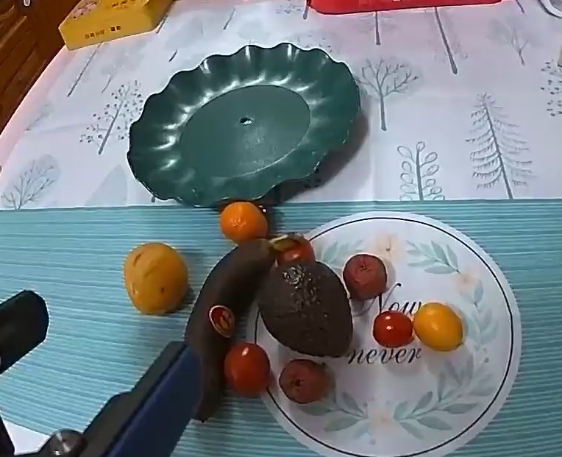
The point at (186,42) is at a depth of 59.2 centimetres.
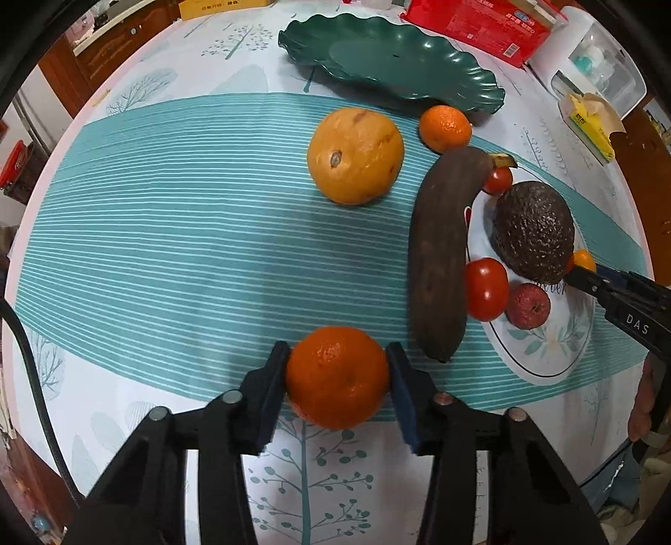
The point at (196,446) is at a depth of 6.3 centimetres.
